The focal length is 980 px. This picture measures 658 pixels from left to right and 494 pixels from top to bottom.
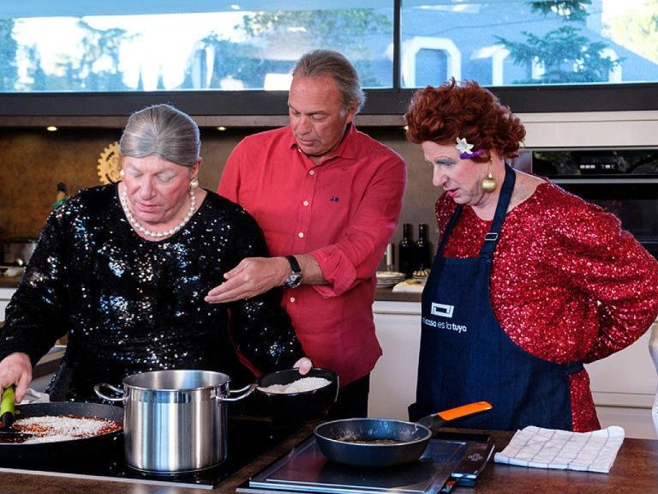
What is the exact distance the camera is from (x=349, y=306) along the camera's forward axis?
2.50m

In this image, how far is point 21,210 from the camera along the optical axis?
17.2ft

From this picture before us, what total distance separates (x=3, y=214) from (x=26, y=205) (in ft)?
0.51

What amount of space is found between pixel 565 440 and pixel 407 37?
299cm

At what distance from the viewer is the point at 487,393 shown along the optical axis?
86.6 inches

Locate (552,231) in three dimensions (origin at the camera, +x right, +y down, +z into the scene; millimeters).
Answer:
(481, -32, 2132)

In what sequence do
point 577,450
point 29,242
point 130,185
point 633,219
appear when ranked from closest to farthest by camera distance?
1. point 577,450
2. point 130,185
3. point 633,219
4. point 29,242

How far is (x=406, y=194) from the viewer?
15.9 feet

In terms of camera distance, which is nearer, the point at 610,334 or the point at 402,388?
the point at 610,334

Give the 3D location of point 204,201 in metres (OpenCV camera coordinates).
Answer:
(-0.27, -0.10, 2.12)

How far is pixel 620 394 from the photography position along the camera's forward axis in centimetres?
411

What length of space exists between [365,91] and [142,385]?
3.00m

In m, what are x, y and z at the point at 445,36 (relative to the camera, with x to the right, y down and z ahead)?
(0.52, -0.94, 4.38)

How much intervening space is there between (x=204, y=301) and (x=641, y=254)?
3.11ft

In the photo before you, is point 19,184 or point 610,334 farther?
point 19,184

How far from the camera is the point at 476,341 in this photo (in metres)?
2.19

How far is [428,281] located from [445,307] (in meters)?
0.10

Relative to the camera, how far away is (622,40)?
4224mm

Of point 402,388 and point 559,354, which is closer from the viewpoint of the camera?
point 559,354

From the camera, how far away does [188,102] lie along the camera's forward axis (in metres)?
4.56

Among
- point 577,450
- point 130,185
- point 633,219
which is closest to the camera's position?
point 577,450

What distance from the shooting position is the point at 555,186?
7.36 feet

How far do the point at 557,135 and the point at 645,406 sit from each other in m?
1.18
